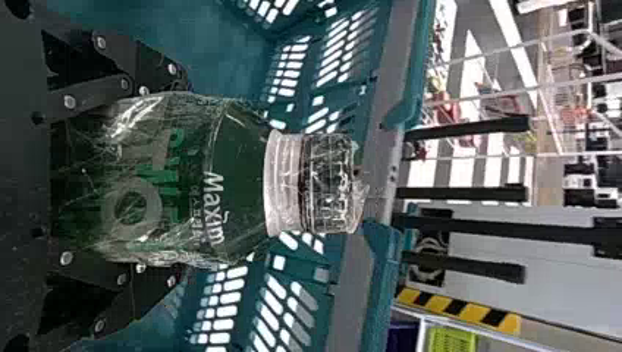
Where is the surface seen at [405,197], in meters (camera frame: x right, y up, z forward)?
(0.449, -0.113, 1.593)

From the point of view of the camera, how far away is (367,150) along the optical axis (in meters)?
0.265

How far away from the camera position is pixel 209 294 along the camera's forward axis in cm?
35.1

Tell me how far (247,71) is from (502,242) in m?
1.761

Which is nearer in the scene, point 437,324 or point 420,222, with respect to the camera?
point 420,222

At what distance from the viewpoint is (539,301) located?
149.8cm

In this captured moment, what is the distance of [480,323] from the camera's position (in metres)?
1.537

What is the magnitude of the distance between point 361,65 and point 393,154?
110 mm

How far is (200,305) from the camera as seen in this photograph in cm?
35.3

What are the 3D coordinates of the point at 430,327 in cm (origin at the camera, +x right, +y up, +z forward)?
(53.8, -71.9, 148.5)

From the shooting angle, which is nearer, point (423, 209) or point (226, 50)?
point (226, 50)

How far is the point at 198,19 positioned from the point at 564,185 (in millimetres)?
7920

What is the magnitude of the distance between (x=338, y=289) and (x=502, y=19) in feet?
15.894

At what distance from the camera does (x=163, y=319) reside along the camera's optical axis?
1.124ft

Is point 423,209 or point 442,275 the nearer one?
point 442,275

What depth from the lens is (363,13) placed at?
13.21 inches

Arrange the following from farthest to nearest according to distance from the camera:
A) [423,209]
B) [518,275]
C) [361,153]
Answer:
[423,209], [518,275], [361,153]

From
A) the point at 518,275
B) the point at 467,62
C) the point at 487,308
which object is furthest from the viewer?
the point at 467,62

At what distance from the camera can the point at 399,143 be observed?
10.03 inches

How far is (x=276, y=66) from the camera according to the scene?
0.427 meters

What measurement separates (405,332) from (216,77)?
5.397 ft

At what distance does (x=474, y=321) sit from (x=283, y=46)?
1652 mm

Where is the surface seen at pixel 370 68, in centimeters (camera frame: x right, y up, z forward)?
(5.1, 10.0, 30.0)
